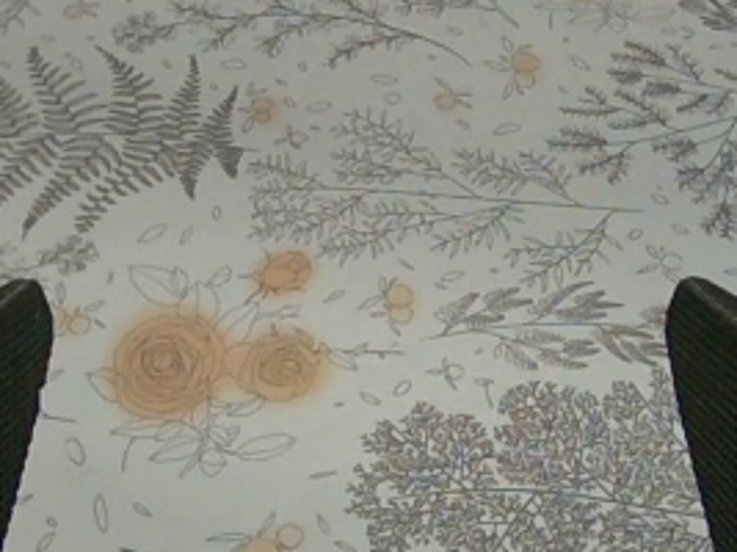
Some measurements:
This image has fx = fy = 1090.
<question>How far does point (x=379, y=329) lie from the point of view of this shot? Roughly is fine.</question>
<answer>That's 41 cm.</answer>
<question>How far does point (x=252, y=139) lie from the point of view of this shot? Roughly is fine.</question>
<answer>That's 45 cm.</answer>
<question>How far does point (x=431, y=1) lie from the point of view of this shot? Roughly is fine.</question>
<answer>That's 49 cm.</answer>
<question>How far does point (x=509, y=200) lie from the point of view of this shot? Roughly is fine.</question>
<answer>That's 43 cm.</answer>
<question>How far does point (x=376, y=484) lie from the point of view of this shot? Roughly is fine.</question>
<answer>That's 38 cm.</answer>
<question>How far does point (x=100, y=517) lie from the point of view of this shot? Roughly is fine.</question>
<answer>That's 37 cm.</answer>
